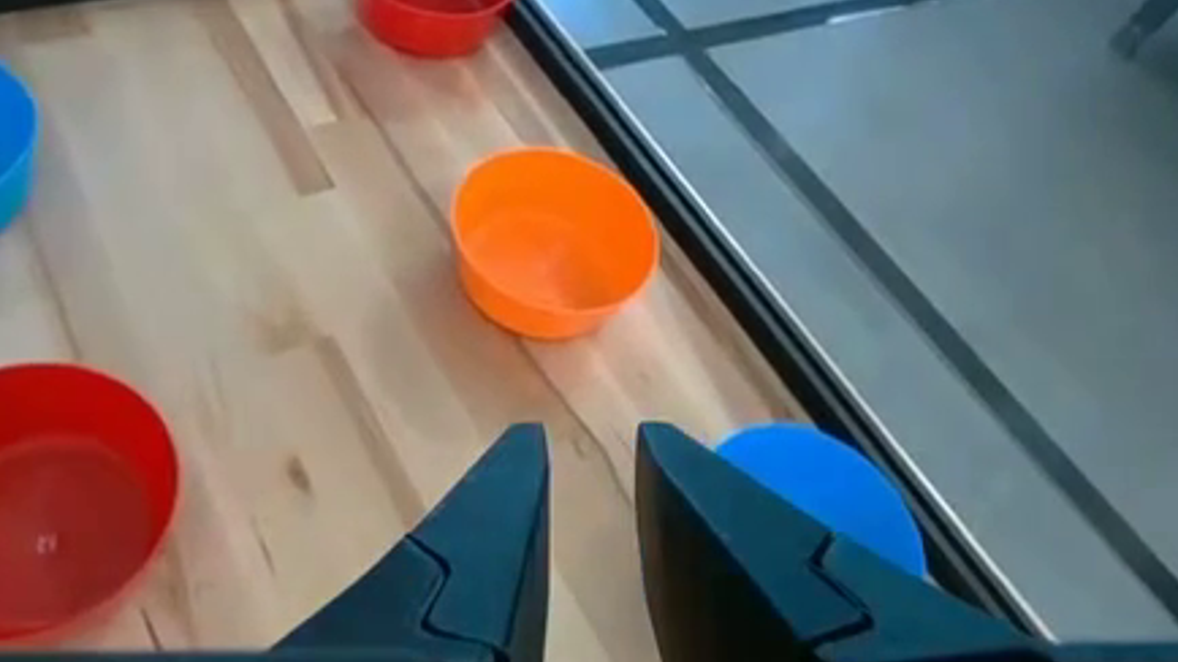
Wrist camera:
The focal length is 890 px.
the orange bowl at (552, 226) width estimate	11.6 centimetres
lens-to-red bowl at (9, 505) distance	38.6 centimetres
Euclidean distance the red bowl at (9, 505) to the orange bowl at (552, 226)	32.2 centimetres
